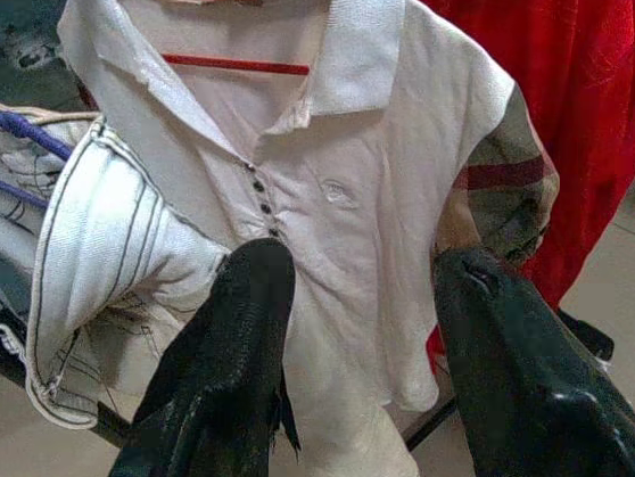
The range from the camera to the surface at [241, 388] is 6.5 centimetres.
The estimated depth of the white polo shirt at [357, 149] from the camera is 31.6 centimetres.
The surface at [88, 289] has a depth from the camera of 16.6 centimetres.
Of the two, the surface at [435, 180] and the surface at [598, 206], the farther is the surface at [598, 206].
